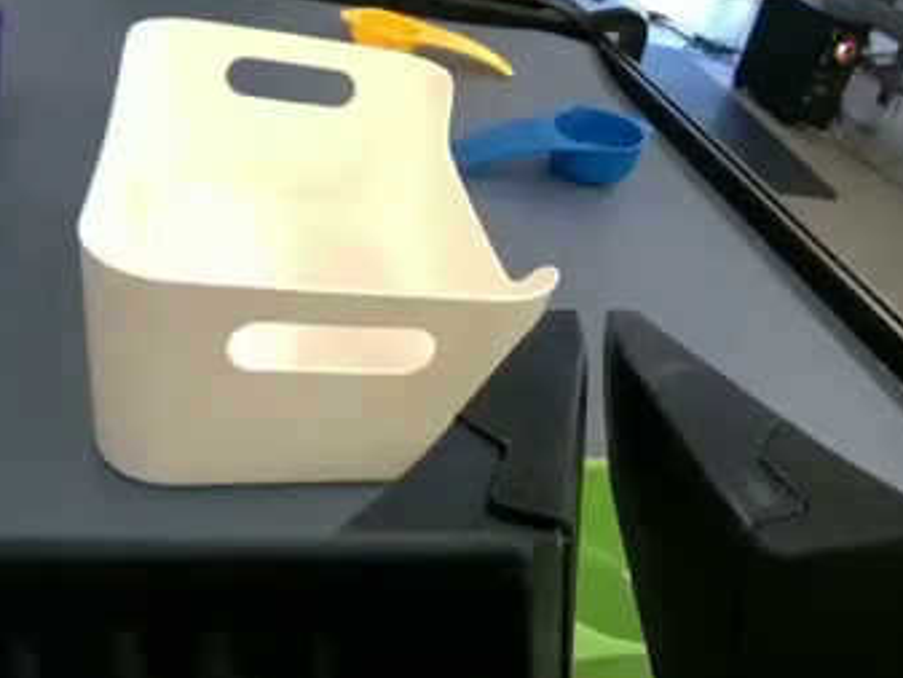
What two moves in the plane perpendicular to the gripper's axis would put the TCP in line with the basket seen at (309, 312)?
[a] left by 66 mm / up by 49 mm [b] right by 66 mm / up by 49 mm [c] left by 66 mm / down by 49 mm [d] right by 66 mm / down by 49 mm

c

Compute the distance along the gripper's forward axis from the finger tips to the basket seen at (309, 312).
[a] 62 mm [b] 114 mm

b

